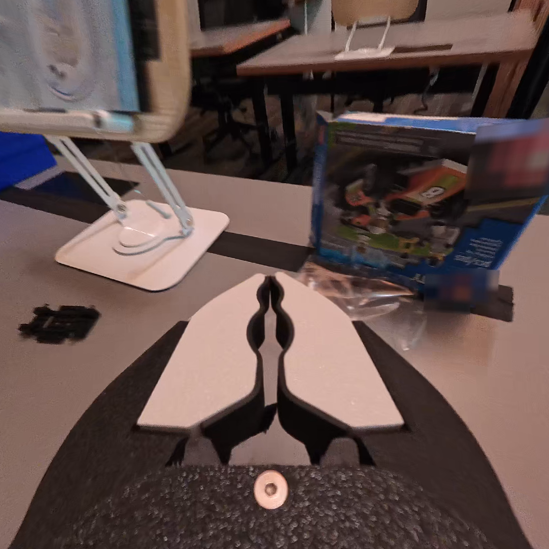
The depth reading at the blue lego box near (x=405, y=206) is 24.1 cm.
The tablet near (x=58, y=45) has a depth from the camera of 24.1 cm.
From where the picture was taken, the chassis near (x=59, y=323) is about 31.3 cm away.
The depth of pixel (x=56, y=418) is 23.3 cm.
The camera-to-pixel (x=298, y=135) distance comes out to 250.6 cm.
